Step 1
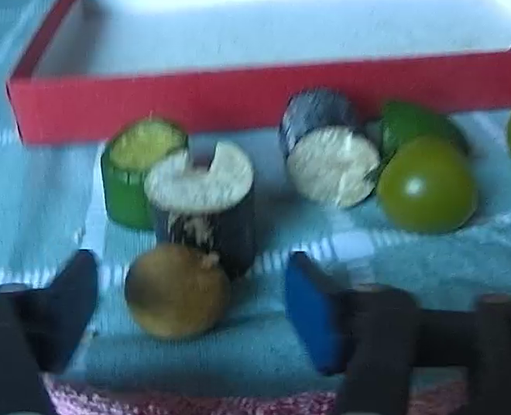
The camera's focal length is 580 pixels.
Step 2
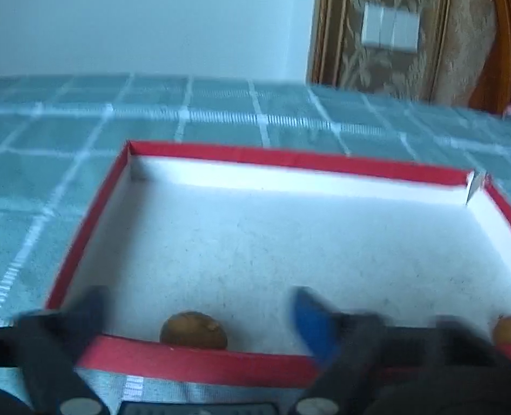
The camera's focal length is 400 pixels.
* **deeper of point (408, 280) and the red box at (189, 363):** point (408, 280)
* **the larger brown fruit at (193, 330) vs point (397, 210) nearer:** larger brown fruit at (193, 330)
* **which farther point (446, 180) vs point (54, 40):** point (54, 40)
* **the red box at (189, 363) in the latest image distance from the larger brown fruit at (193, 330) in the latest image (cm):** 1.6
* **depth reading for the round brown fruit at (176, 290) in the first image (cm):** 15.8
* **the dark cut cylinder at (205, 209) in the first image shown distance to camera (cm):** 16.8
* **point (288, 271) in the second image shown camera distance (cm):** 24.6
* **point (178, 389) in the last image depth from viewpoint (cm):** 17.0
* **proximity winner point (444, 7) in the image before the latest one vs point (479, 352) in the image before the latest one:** point (479, 352) in the image before the latest one
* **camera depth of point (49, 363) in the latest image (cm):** 7.0
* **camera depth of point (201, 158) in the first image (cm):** 22.8
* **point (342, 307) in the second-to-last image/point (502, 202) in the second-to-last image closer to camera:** point (342, 307) in the second-to-last image
